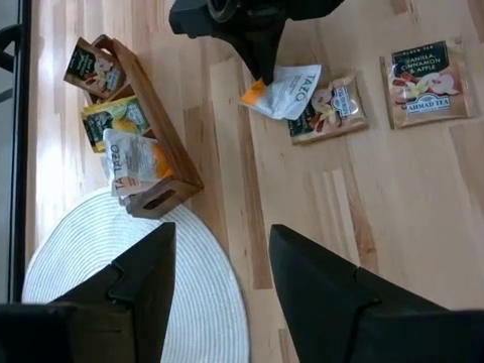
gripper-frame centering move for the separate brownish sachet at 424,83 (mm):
right by 200, up by 41
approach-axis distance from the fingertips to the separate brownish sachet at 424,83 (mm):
222
